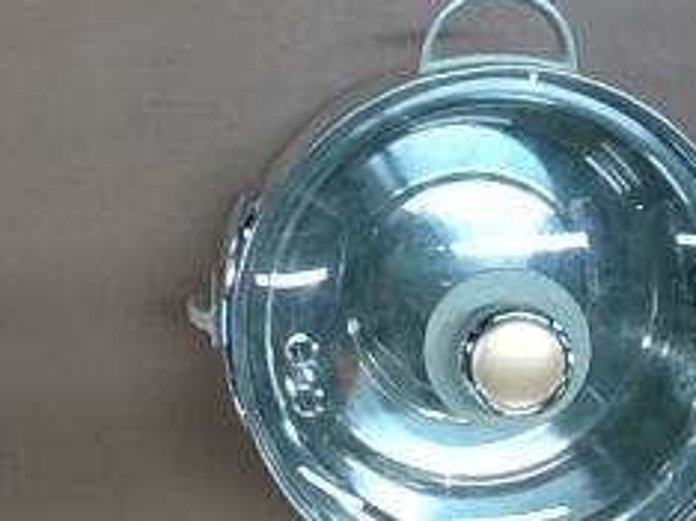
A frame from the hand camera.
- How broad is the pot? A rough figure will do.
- 0.25 m
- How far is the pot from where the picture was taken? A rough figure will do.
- 0.47 m
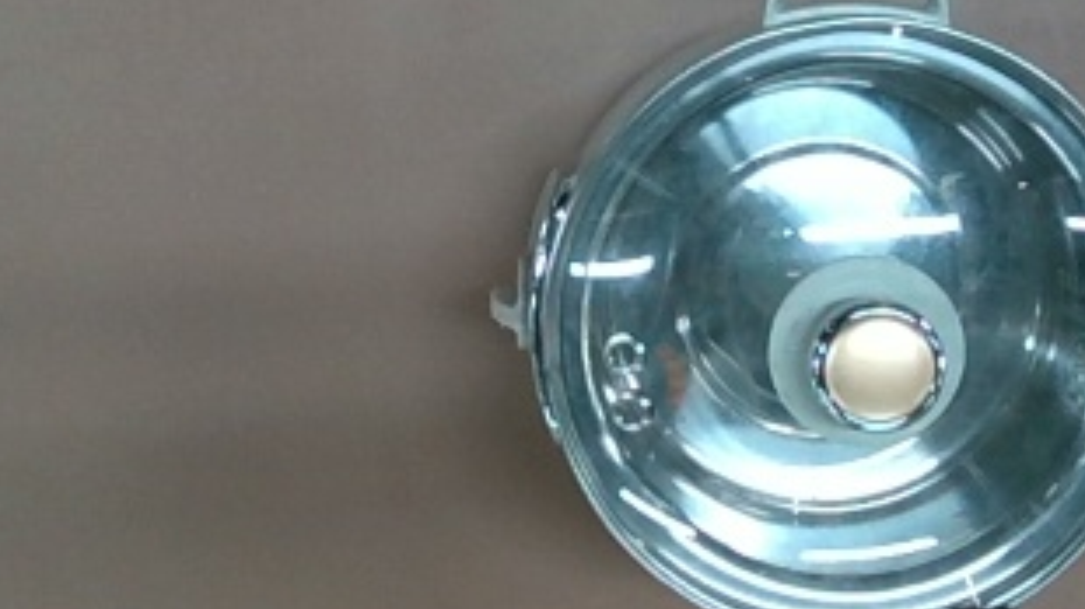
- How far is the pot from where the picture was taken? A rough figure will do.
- 0.47 m
